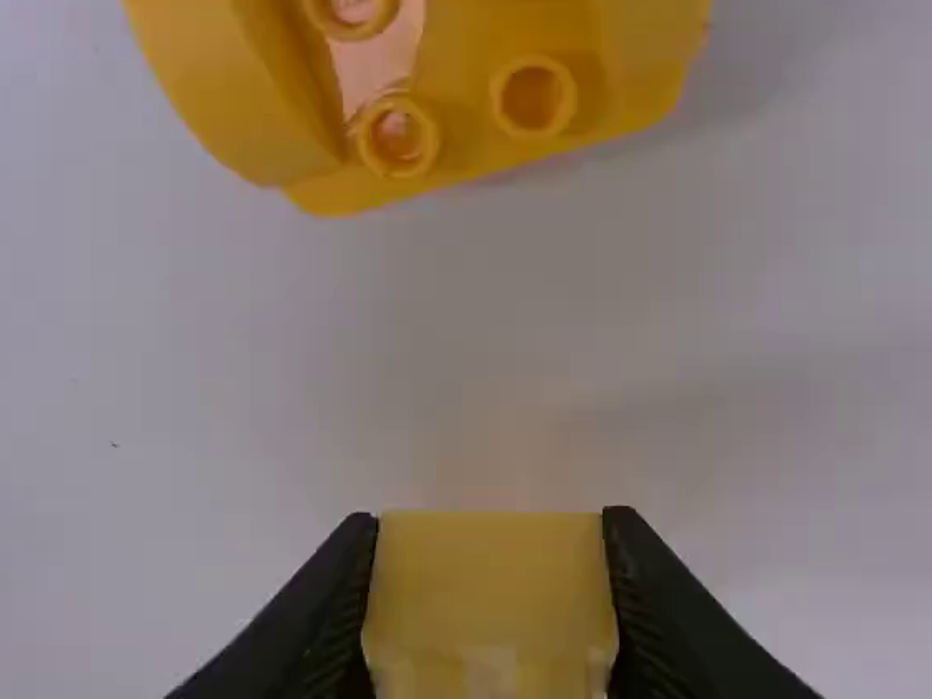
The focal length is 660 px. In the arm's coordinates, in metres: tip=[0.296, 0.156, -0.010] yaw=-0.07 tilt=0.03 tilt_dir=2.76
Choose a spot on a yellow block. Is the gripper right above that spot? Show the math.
Yellow block: pixel (491, 591)
Spot straight below the gripper: (496, 546)
Error right in the image ≈ 0.000 m
Error up in the image ≈ 0.004 m
Image right, in the arm's axes = (cos(yaw), sin(yaw)) = (cos(-0.07), sin(-0.07)) = (0.998, -0.070)
Image up, in the arm's axes = (-sin(yaw), cos(yaw)) = (0.070, 0.998)
Move = error right × image right + error up × image up = 0.000 × (0.998, -0.070) + 0.004 × (0.070, 0.998) = (0.000, 0.004) m
New position = tip + move = (0.296, 0.156) + (0.000, 0.004) = (0.296, 0.160) m
Length of the move = √(0.000² + 0.004²) = 0.004 m
Lined up (within 0.02 m)? 0.004 < 0.02, so yes
